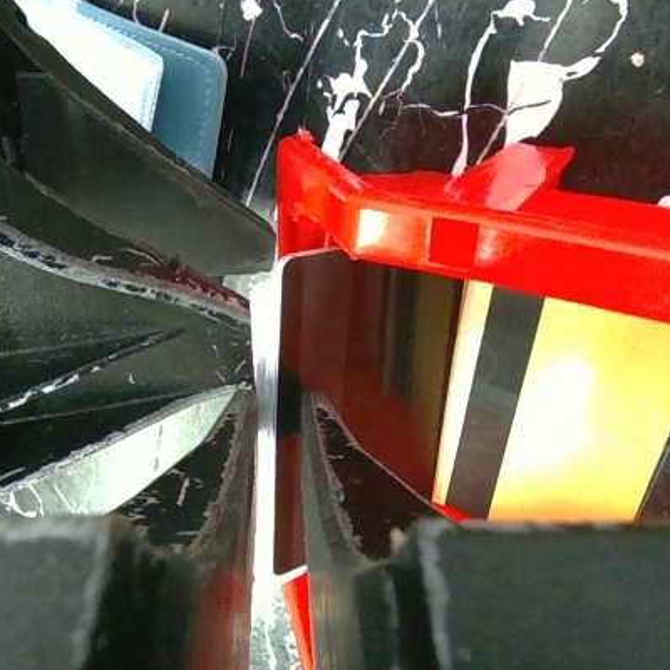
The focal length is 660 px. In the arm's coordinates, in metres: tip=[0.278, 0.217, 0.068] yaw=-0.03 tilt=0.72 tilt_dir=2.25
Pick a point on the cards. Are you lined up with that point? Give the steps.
Cards: at (585, 417)
Where the gripper would land if lowered straight down: (369, 339)
Gap right in the image ≈ 0.060 m
Gap up in the image ≈ -0.011 m
Image right, in the arm's axes = (cos(yaw), sin(yaw)) = (cos(-0.03), sin(-0.03)) = (1.000, -0.030)
Image up, in the arm's axes = (-sin(yaw), cos(yaw)) = (0.030, 1.000)
Move = gap right · image right + gap up · image up = 0.060 · (1.000, -0.030) + (-0.011) · (0.030, 1.000) = (0.060, -0.013) m
New position = tip + move = (0.278, 0.217) + (0.060, -0.013) = (0.338, 0.204) m
Length of the move = √(0.060² + (-0.013)²) = 0.061 m
Lined up (within 0.02 m)? 0.061 ≥ 0.02, so no
